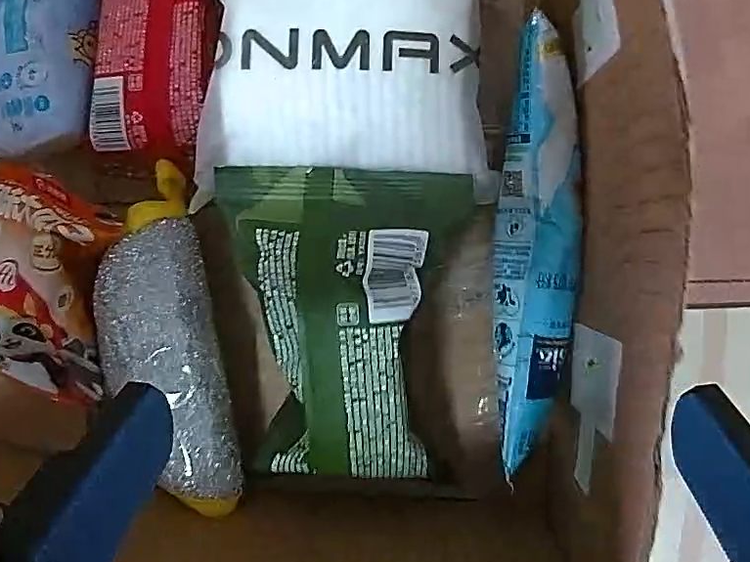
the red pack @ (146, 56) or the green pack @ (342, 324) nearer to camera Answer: The green pack.
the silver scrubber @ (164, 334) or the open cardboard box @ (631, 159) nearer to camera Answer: The open cardboard box.
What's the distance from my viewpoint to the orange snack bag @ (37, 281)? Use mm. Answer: 190 mm.
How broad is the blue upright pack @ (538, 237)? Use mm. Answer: 30 mm.
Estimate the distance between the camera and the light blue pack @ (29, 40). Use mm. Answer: 203 mm.
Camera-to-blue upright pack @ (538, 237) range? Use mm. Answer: 197 mm.
